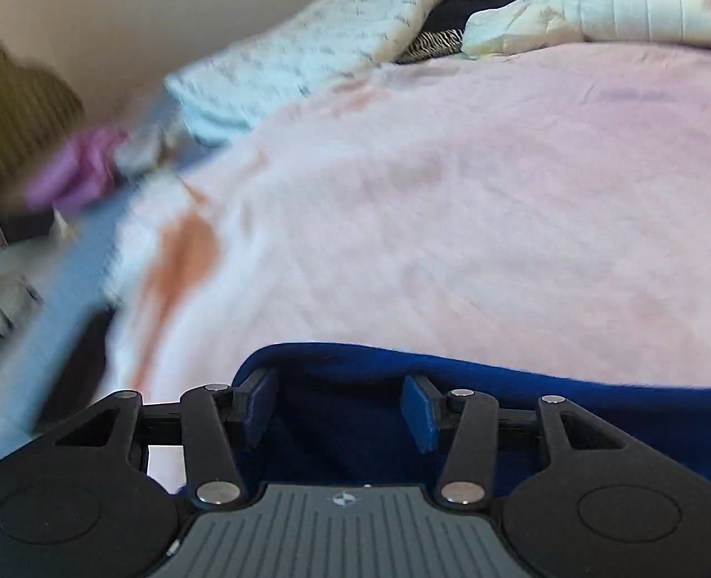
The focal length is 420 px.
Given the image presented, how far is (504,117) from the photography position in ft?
1.252

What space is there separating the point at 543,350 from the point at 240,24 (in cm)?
188.2

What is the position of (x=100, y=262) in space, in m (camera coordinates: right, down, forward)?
(-0.282, -0.027, 0.401)

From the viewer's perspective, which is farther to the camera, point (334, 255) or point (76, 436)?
point (334, 255)

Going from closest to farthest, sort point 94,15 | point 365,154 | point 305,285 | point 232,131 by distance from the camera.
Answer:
point 305,285 < point 365,154 < point 232,131 < point 94,15

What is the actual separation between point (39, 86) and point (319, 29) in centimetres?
115.6

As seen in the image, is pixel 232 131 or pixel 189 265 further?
pixel 232 131

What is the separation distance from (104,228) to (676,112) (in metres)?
0.709

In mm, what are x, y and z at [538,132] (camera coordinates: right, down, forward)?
(176, -148, 353)

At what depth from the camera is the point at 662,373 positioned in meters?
0.185

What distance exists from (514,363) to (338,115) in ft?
1.185

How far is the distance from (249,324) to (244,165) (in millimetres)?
225

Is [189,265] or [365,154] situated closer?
[189,265]

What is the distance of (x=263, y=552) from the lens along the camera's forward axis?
4.5 cm

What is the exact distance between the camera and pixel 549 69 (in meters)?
0.458

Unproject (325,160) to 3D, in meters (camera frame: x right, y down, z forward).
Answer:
(-0.027, -0.120, 0.377)

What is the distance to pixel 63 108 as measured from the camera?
1147mm

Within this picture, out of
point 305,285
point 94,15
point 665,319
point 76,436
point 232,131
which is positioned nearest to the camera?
point 76,436

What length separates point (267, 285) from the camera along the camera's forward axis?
11.19 inches

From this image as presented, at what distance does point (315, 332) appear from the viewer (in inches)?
9.96

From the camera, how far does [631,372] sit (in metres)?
0.192

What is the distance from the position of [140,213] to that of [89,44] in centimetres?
173.1

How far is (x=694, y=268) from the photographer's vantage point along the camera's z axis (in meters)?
0.220
